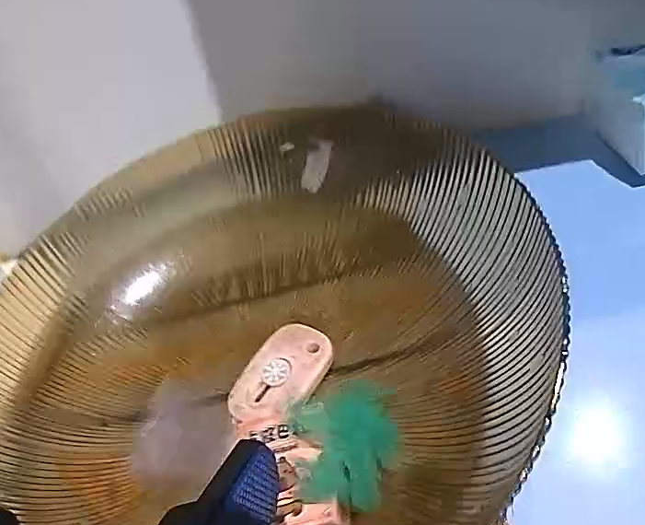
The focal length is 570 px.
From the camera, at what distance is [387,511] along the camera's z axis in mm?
205

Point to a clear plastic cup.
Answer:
(172,436)

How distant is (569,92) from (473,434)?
25.2 centimetres

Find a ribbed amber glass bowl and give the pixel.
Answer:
(181, 233)

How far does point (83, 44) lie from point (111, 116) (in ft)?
0.18

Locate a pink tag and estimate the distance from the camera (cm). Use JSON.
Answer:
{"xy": [282, 371], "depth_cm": 25.5}

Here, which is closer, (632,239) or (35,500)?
(35,500)

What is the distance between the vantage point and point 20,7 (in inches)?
11.49

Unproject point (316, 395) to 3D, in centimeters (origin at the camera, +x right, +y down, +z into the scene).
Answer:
(-0.3, 5.8, 24.6)

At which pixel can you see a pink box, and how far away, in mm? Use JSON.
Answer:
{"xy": [319, 519], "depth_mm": 187}

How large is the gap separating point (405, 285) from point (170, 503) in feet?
0.51

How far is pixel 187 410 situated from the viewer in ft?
0.88

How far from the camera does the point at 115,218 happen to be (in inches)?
12.07

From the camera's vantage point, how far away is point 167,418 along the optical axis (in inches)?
10.58

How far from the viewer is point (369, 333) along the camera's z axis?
27.2 centimetres

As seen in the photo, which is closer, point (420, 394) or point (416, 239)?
point (420, 394)

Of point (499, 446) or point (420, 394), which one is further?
point (420, 394)

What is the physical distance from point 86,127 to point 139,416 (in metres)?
0.20

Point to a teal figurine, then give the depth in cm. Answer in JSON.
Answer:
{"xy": [356, 440], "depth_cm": 21.8}

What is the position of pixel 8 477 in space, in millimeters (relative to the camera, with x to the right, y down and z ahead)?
(-149, 91, 218)

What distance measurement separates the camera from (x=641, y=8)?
301 mm

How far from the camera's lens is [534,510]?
0.19 metres
